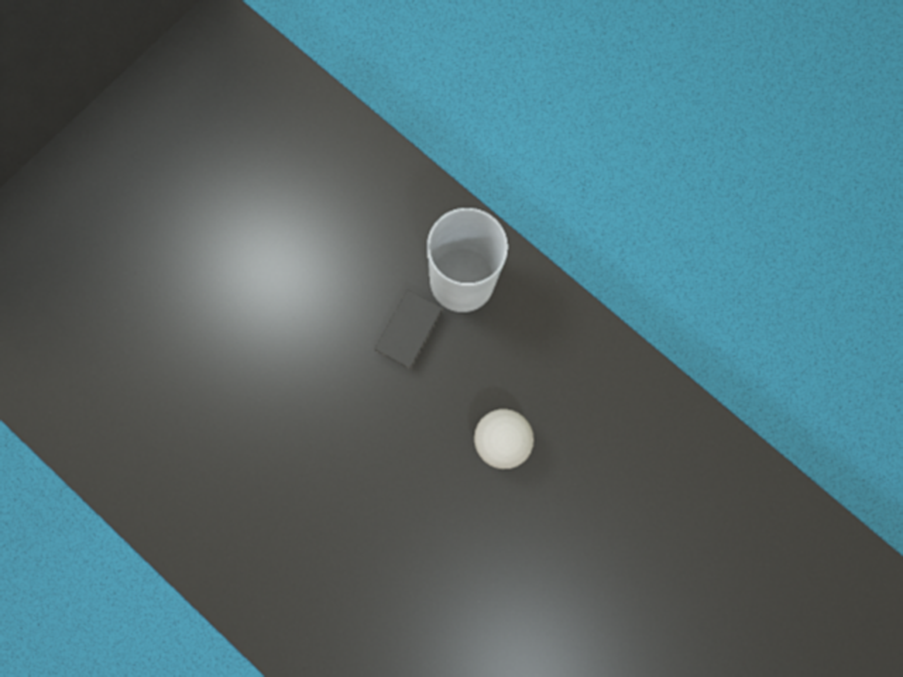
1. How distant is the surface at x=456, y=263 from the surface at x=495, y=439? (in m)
0.228
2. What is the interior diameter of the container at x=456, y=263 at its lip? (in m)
0.078
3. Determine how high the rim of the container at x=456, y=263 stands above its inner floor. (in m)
0.137
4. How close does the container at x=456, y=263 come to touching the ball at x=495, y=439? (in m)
0.127
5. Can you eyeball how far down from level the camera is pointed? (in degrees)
82
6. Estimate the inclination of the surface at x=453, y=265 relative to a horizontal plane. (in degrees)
0
